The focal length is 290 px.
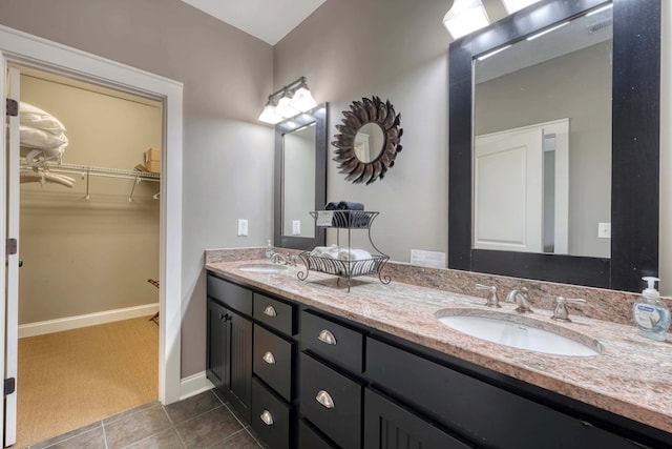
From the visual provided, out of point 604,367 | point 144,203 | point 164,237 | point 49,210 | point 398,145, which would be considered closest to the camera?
point 604,367

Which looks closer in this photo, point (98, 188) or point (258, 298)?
point (258, 298)

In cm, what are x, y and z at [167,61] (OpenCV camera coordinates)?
(-110, -106, 189)

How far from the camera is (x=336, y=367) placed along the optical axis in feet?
3.35

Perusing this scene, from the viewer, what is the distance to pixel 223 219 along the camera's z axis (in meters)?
2.12

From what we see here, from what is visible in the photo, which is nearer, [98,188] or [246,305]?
[246,305]

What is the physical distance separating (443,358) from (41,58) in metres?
2.24

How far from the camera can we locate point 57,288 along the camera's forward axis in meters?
2.99

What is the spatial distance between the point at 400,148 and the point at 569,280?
90 centimetres

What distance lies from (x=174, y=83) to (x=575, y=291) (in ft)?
7.78

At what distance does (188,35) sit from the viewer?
1978 mm

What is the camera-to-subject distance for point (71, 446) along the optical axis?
4.88 feet

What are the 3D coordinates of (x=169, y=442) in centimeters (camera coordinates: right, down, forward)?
(-88, 115, 153)

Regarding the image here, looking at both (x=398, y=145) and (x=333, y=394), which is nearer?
(x=333, y=394)

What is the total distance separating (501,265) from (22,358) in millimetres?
3611

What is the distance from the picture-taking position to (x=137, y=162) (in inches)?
136

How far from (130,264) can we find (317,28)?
3.28 m

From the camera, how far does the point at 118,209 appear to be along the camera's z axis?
3342mm

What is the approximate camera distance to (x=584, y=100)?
0.99m

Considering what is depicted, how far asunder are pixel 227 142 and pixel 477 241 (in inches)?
71.2

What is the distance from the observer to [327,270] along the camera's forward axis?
1.38 metres

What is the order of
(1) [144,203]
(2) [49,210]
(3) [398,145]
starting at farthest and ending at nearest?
(1) [144,203] > (2) [49,210] > (3) [398,145]

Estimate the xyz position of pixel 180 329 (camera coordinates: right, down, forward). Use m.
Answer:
(-1.04, 0.70, 1.93)
